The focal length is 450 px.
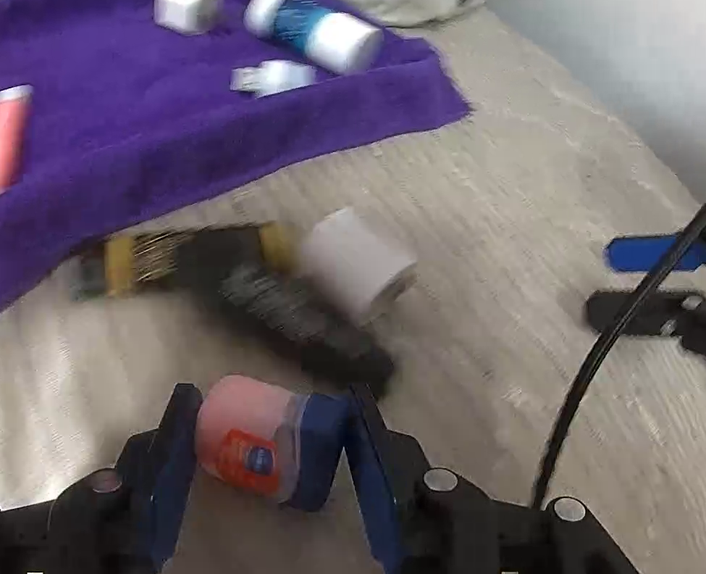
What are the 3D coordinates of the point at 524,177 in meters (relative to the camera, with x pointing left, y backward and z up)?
(-0.108, -0.256, 0.066)

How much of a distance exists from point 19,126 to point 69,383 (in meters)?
0.13

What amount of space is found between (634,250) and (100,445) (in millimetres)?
248

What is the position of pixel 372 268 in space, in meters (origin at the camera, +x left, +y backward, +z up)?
(-0.006, -0.145, 0.006)

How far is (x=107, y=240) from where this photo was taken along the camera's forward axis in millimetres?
138

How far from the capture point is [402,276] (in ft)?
0.50

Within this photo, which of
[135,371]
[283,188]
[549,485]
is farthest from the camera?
[283,188]

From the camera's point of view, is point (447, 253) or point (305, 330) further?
point (447, 253)

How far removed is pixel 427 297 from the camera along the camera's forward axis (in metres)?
0.18

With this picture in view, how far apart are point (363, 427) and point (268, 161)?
0.415 ft

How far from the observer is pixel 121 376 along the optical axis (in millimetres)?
124

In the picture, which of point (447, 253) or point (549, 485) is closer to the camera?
point (549, 485)

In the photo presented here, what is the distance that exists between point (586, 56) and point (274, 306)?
0.71 meters

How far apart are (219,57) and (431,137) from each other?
13.4 centimetres

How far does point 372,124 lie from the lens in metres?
0.21

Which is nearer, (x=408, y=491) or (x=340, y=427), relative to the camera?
(x=408, y=491)

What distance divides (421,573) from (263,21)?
0.910 ft

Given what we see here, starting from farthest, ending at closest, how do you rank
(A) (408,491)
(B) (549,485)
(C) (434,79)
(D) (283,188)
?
1. (C) (434,79)
2. (D) (283,188)
3. (B) (549,485)
4. (A) (408,491)

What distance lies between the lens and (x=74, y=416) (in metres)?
0.11

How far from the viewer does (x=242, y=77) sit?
20.4cm

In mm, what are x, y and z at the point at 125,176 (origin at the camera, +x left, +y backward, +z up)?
(75, -131, 37)

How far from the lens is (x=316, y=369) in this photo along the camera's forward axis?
13.7 cm

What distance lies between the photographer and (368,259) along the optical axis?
0.15 m
